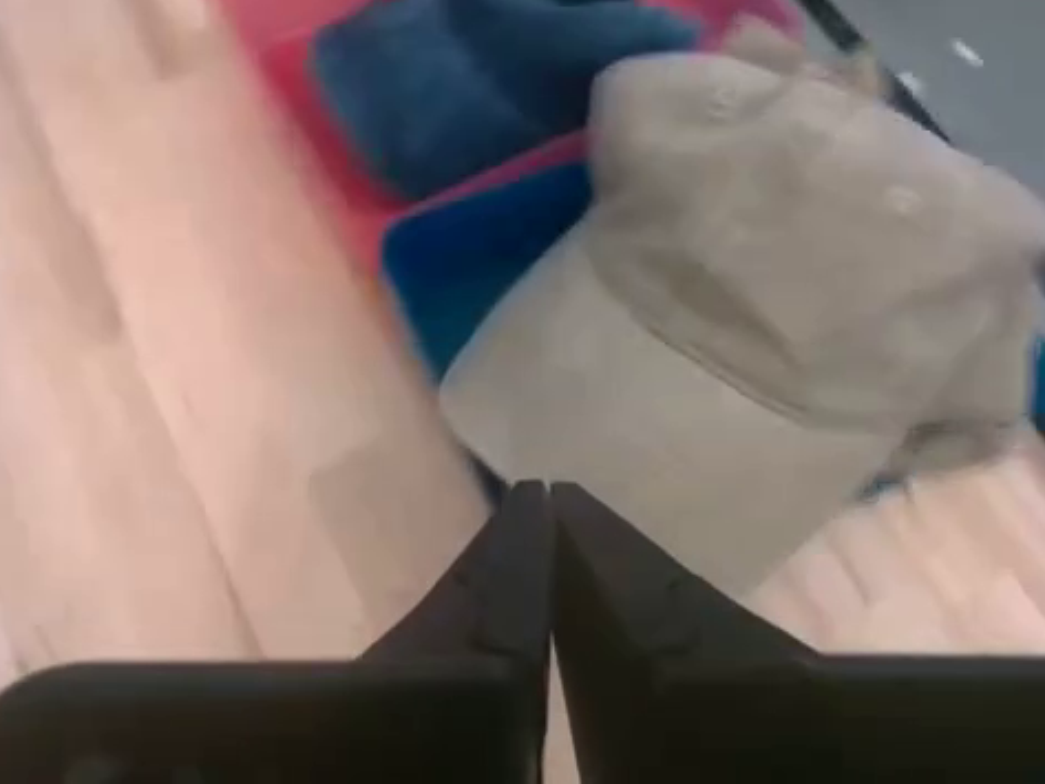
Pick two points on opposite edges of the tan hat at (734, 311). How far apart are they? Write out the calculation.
Real size ≈ 15.8 cm
Edge pixels: (571, 229), (961, 427)
Size in pixels = √((961 - 571)² + (427 - 229)²) = 437 px
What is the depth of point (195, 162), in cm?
38.3
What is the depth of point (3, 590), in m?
0.307
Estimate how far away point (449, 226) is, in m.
0.310
